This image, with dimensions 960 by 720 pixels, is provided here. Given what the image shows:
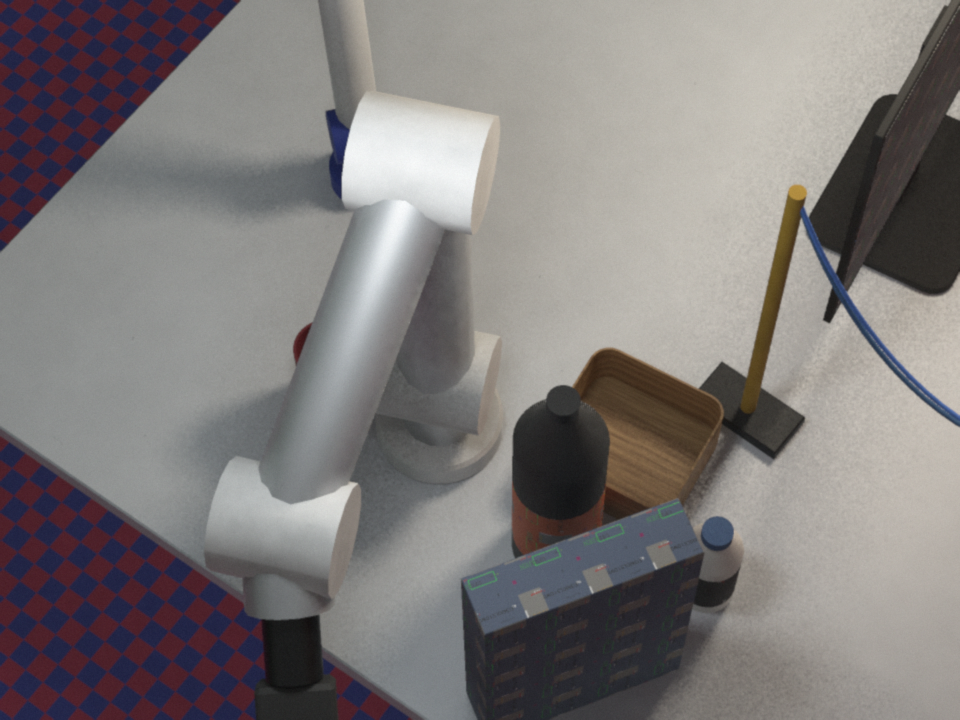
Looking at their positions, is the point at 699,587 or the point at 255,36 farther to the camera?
the point at 255,36

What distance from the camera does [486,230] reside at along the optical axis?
222.0 centimetres

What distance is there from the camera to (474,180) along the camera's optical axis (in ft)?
5.30

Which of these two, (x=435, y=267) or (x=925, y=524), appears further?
(x=925, y=524)

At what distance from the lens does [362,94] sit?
2.11 metres

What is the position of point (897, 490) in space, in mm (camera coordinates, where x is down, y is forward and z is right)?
(132, 2068, 423)

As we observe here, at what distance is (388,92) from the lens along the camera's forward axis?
7.576 ft

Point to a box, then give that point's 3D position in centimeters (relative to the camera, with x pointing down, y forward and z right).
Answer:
[581,617], at (22.0, 174.6, 8.7)

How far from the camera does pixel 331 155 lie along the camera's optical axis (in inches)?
87.81

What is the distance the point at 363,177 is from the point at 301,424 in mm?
210

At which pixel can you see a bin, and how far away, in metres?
(648, 430), 2.099 metres

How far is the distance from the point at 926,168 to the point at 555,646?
30.50 inches

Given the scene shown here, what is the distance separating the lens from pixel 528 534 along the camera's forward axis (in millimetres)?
1942

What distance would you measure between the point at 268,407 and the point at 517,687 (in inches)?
17.76

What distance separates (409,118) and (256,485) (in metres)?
0.33

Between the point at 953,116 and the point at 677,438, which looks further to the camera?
the point at 953,116

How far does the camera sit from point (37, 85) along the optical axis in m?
3.23

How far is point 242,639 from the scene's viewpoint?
2.78 metres

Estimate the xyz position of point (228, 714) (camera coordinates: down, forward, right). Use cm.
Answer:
(47.4, 273.1, -33.6)
